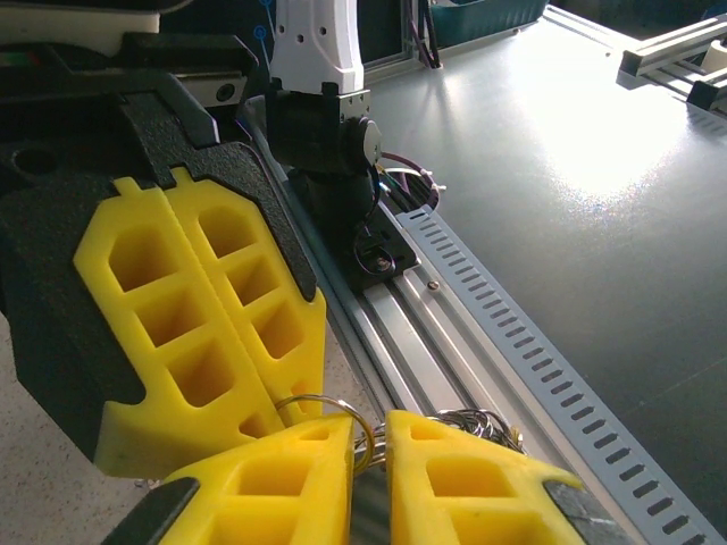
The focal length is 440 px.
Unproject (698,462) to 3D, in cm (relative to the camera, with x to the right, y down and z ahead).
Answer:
(21.8, 12.4, 28.5)

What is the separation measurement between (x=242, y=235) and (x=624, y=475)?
0.304 m

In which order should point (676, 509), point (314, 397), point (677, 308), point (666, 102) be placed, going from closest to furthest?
1. point (314, 397)
2. point (676, 509)
3. point (677, 308)
4. point (666, 102)

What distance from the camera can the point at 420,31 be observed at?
0.667m

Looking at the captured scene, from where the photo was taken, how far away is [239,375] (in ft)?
0.270

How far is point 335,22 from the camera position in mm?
320

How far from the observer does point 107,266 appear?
73 millimetres

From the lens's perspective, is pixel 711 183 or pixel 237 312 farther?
pixel 711 183

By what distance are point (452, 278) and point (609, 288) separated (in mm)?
134

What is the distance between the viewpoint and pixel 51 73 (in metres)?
0.085

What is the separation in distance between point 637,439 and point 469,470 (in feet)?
0.968

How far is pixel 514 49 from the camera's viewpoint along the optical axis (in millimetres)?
696

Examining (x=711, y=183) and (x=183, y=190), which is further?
(x=711, y=183)

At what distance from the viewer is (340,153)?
358mm

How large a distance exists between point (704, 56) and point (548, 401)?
604 mm

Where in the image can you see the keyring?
(322, 399)

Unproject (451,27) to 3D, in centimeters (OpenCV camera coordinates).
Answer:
(13.8, -38.1, 68.5)

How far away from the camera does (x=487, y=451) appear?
72mm
